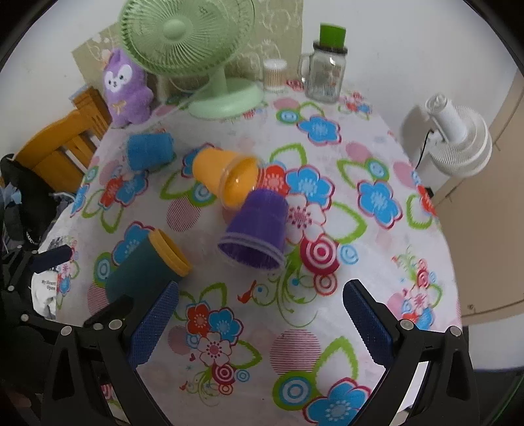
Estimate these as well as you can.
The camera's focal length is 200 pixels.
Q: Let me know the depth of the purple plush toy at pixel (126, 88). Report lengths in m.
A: Roughly 0.307 m.
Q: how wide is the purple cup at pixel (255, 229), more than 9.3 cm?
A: No.
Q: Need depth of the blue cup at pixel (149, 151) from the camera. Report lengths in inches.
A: Roughly 11.0 in.
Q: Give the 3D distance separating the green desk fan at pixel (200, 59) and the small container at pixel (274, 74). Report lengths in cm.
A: Roughly 20.8 cm.
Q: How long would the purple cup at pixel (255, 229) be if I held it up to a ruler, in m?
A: Roughly 0.092 m.
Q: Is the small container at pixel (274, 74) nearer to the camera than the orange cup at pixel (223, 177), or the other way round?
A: The orange cup.
